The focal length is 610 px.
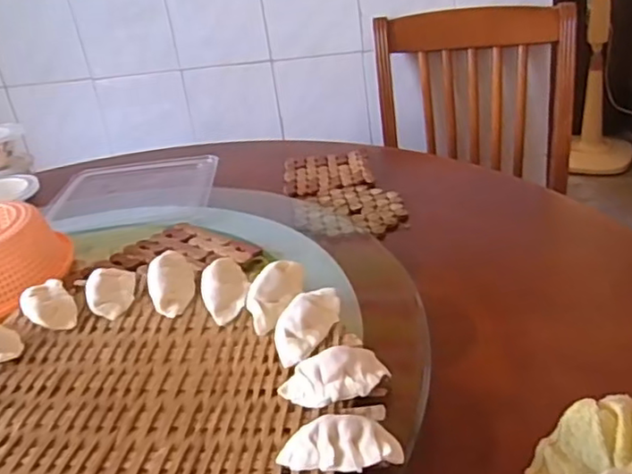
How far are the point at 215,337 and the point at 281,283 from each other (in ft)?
0.233

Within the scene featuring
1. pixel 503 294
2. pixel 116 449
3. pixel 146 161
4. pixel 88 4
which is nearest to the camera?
pixel 116 449

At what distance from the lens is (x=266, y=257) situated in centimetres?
65.7

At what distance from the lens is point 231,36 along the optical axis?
4.315ft

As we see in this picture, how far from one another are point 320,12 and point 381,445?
108.0cm

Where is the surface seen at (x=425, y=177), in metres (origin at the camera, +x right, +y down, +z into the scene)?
(0.165, -0.090, 0.894)

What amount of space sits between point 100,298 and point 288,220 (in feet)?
0.917

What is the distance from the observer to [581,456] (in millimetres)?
439

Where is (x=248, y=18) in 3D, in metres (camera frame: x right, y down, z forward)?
(-0.147, -0.478, 1.292)

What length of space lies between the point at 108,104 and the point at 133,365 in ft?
3.396

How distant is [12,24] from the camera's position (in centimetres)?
131.5

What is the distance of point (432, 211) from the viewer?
0.790 m

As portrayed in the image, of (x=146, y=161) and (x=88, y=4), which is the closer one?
(x=146, y=161)

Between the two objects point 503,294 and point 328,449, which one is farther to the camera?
point 503,294

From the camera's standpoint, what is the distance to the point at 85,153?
1.451m

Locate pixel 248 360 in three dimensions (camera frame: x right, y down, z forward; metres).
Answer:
(-0.054, 0.097, 0.496)

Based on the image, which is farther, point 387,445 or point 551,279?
point 551,279

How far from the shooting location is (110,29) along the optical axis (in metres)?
1.318

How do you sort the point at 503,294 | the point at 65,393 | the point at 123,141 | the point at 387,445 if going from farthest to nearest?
the point at 123,141, the point at 503,294, the point at 65,393, the point at 387,445

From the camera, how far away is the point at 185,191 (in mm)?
817

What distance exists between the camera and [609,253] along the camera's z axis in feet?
2.057

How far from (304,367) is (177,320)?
147 mm

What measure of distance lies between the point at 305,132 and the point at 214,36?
0.973 ft
